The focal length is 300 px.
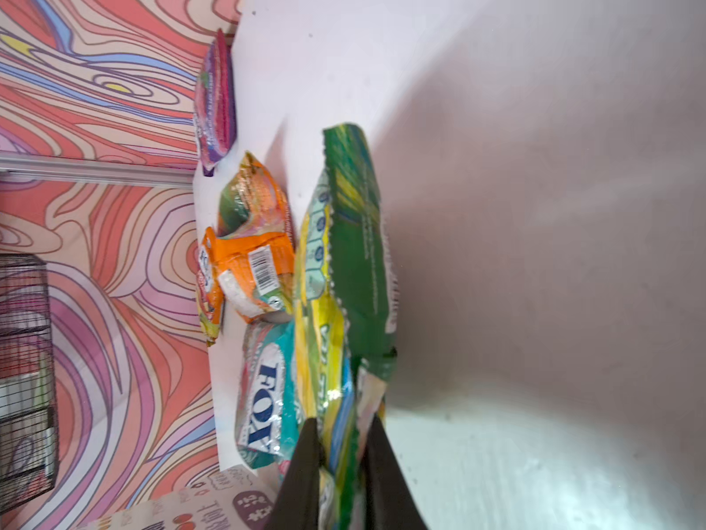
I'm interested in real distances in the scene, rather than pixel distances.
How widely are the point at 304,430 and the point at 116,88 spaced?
1.947 ft

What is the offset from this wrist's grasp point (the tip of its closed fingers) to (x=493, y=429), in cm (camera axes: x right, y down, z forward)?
(5.7, 0.6, 1.7)

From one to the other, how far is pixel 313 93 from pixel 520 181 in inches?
6.13

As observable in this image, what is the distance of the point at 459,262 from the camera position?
0.385ft

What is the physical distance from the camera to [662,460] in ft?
0.251

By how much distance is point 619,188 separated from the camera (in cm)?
7.9

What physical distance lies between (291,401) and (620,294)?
0.191 metres

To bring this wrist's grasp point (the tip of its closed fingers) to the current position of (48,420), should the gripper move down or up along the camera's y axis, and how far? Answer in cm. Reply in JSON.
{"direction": "down", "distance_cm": 19.4}

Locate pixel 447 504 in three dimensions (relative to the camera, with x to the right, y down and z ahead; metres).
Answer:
(0.040, 0.097, 0.131)

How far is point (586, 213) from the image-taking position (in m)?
0.084

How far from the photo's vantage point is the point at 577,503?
91mm

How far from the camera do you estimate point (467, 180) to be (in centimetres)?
11.2

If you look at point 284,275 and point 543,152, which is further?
point 284,275

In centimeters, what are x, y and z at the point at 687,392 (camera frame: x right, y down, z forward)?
(7.6, 2.7, 7.2)

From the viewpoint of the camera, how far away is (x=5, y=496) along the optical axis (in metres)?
0.493

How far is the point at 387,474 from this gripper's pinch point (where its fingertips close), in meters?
0.035

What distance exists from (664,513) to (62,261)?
0.855 m

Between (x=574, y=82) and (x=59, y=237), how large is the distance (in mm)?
845

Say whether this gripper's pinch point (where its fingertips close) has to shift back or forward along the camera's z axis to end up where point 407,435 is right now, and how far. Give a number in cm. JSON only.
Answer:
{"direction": "forward", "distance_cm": 5.4}

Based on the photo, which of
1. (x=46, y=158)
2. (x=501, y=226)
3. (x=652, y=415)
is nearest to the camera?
(x=652, y=415)

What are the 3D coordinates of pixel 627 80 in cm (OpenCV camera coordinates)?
(6.7, -4.2, 7.6)

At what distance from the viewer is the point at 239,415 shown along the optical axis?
0.238 meters

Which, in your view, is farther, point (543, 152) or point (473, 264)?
point (473, 264)

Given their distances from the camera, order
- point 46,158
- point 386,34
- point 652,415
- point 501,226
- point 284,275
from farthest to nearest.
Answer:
1. point 46,158
2. point 284,275
3. point 386,34
4. point 501,226
5. point 652,415

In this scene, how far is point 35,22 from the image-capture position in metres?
0.332

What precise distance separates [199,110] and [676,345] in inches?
18.44
